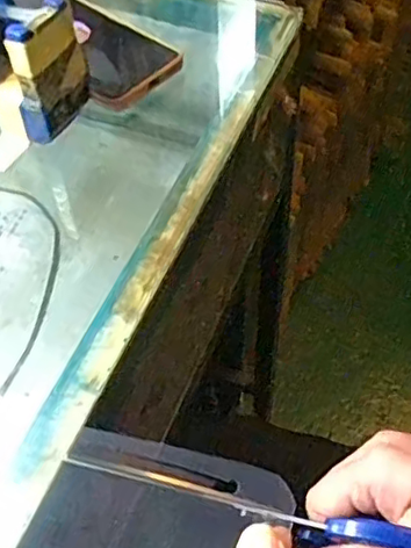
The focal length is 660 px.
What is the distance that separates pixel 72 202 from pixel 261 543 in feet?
1.543

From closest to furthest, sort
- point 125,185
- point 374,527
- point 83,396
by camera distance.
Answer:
point 374,527 < point 83,396 < point 125,185

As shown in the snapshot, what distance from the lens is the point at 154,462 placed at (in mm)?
267

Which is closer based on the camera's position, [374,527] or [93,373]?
[374,527]

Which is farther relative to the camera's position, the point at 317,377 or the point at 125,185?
the point at 317,377

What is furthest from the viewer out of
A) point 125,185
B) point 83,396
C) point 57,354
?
point 125,185

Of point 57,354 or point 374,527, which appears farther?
point 57,354

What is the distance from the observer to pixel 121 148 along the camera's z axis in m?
0.704

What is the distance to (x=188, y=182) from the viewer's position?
16.91 inches

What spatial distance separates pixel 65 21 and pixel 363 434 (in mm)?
957

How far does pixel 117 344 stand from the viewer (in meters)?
0.358

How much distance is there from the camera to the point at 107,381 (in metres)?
0.347

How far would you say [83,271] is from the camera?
1.987 ft

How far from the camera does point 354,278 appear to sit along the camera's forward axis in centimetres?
124.2

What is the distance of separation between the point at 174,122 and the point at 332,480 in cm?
50.3

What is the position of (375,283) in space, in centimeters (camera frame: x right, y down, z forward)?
(33.6, 2.1, 126.2)

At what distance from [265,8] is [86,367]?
0.358 m

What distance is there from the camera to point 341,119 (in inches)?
43.75

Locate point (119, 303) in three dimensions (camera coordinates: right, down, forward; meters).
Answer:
(-0.046, 0.017, 0.373)

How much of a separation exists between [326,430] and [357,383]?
0.366 feet

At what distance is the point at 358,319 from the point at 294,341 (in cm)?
13.4

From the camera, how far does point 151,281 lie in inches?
15.04

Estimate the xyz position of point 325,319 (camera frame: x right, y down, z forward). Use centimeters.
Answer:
(23.4, 9.0, 124.9)
